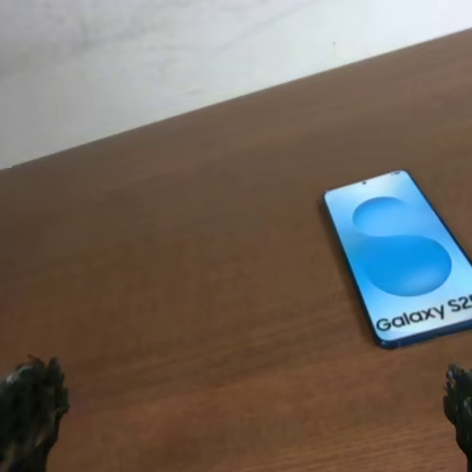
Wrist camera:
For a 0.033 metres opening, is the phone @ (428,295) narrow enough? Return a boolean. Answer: False
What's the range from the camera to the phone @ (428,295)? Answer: Roughly 26.5 centimetres.
